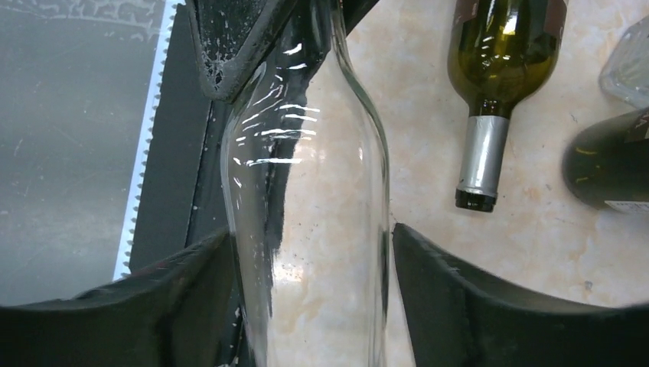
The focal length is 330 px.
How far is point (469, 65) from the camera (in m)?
0.235
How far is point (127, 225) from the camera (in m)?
0.314
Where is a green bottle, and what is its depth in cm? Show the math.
Pixel: (607, 152)
Edges: (605, 120), (605, 208)
Apparent span = 208 - 120 = 88 px
Actual span ≈ 6.4 cm
Depth = focal length · actual span / apparent span = 330 · 6.4 / 88 = 24.0 cm
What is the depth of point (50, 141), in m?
0.324
